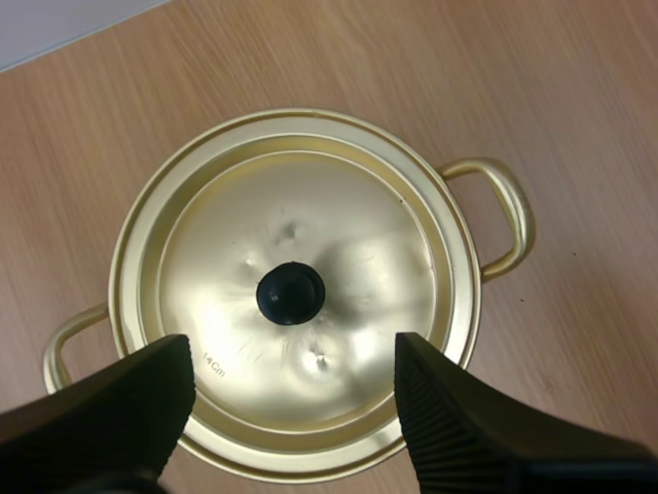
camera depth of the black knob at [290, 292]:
6 inches
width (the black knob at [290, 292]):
1 inch
